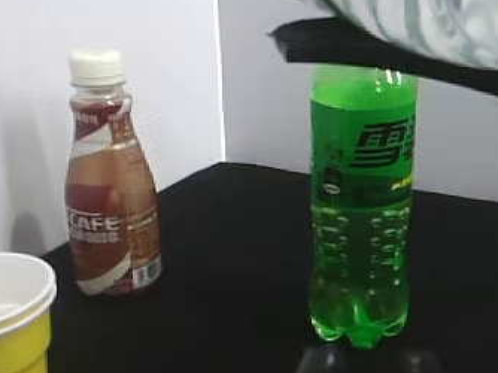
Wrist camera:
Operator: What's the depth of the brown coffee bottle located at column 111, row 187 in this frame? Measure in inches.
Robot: It's roughly 18.9 inches from the lens.
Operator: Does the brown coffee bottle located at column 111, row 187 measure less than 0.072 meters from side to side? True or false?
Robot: True
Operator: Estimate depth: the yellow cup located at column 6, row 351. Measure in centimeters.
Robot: About 32.5 centimeters from the camera.
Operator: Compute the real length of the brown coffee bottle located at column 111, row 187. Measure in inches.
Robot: Probably 6.3 inches.
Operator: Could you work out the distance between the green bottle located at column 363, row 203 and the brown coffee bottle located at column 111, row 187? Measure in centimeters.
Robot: That's roughly 17.5 centimeters.
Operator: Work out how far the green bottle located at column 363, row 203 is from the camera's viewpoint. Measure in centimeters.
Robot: It's roughly 41.9 centimeters from the lens.
